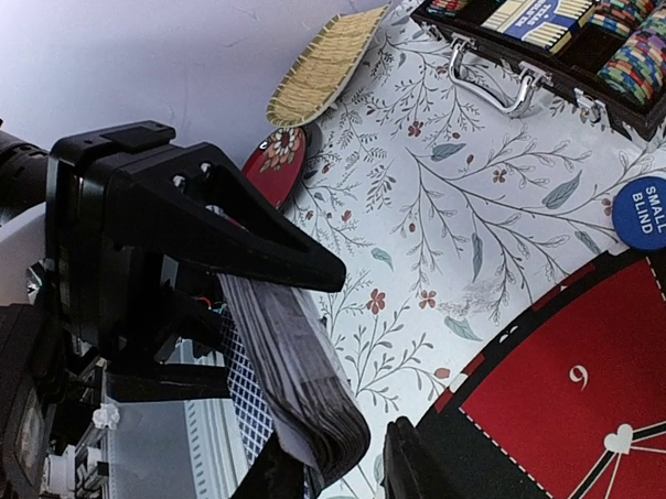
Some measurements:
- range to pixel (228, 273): 11.2 cm
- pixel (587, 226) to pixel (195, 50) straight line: 53.8 cm
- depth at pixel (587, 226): 19.2 cm
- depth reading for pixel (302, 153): 41.9 cm
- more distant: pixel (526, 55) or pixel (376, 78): Pixel (376, 78)
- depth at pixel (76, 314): 11.2 cm
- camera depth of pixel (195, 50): 47.9 cm
